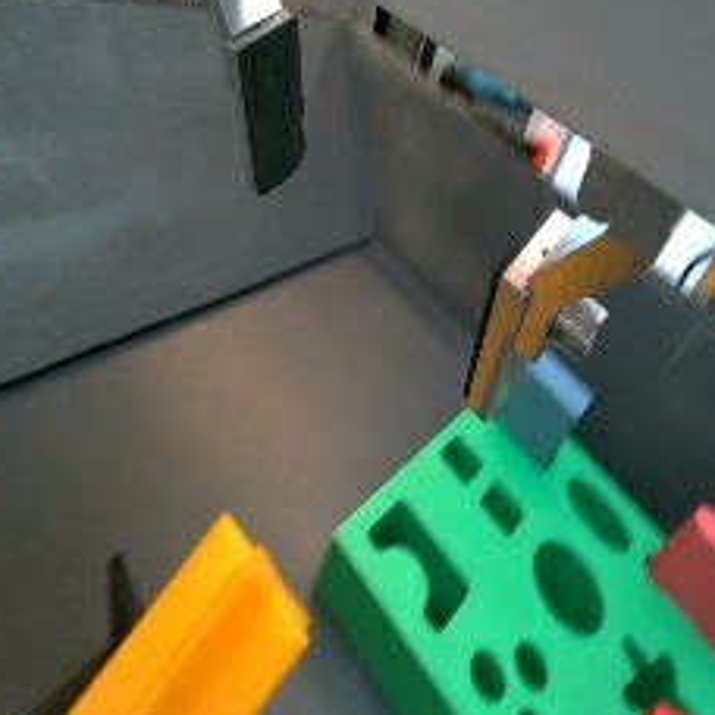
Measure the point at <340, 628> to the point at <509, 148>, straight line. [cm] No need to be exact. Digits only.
39
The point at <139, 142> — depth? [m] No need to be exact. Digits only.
0.41
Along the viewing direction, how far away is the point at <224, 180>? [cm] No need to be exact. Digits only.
47
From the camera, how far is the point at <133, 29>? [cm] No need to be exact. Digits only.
42
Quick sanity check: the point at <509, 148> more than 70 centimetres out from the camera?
Nope
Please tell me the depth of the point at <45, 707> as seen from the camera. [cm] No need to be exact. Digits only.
24
